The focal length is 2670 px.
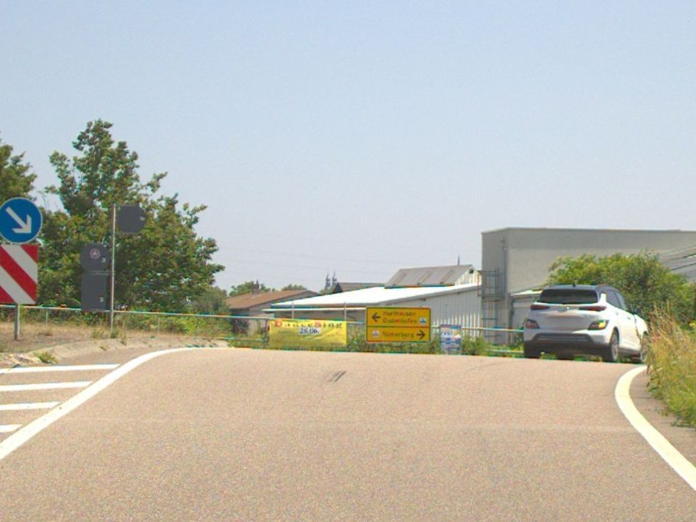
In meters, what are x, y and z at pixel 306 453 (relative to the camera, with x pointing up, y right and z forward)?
(-1.36, -0.29, 18.94)

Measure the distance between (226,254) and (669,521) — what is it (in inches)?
2441

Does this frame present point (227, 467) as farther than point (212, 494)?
Yes

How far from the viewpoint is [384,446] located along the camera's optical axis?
64.8 ft

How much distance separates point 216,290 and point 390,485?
61.0 m

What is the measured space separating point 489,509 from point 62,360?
16.8 meters

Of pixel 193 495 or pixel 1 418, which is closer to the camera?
pixel 193 495

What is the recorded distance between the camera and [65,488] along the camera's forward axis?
52.4 ft

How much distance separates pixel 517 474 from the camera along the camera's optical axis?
17.4 m

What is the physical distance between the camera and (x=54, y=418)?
2238 centimetres

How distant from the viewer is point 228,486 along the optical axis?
53.2 ft

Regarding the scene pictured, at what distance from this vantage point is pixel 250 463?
59.4 feet

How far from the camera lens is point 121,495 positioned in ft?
51.0

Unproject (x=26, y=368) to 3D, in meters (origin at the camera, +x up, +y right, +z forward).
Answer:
(-1.20, -3.61, 29.99)

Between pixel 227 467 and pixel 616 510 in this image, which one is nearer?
pixel 616 510

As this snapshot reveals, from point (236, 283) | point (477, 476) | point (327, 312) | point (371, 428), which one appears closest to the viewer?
point (477, 476)

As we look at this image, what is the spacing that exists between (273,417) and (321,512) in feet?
26.9

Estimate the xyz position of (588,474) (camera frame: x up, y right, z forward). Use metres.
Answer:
(-1.39, 1.57, 17.37)

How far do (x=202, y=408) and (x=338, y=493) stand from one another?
27.6ft

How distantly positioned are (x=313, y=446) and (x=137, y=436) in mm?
1519

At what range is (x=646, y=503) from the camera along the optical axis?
15.5 m

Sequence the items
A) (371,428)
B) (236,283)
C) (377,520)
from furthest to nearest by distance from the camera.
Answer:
1. (236,283)
2. (371,428)
3. (377,520)

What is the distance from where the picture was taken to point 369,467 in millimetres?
17731
